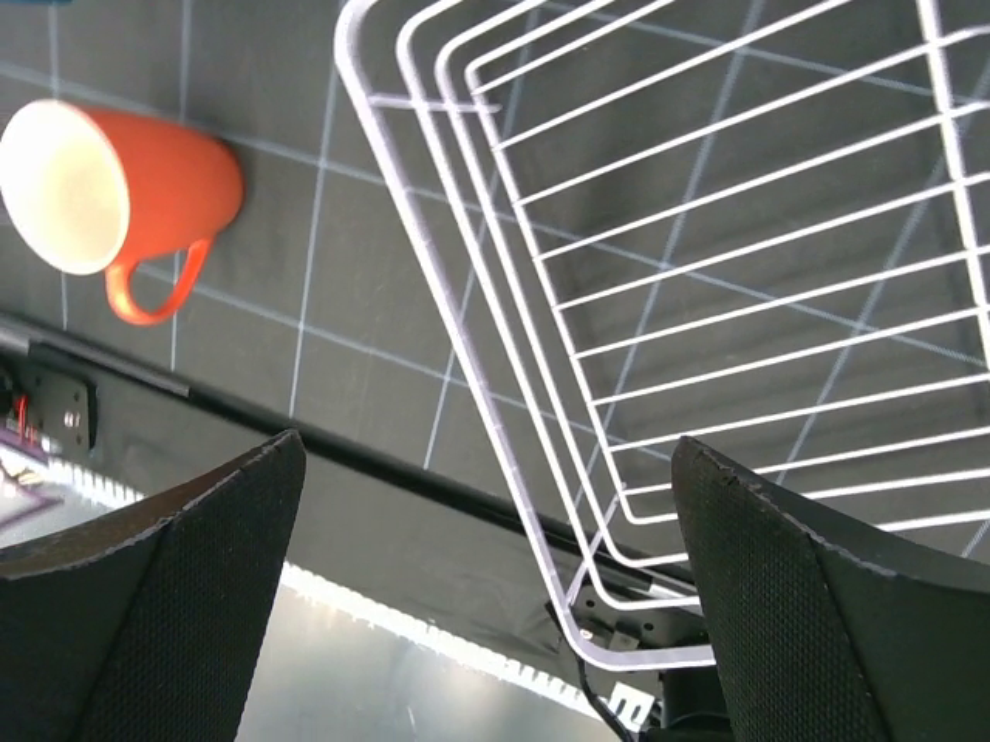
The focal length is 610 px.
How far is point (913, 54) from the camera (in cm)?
26.6
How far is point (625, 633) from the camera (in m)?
0.407
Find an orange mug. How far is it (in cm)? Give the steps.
Location: (90, 215)
Endpoints: (63, 270), (151, 117)
Span in the image = √((151 - 63)² + (270 - 117)²) = 177 px
True span ≈ 9.5 cm
Depth = focal length · true span / span in the image = 610 · 9.5 / 177 = 32.7 cm
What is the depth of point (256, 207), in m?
0.392
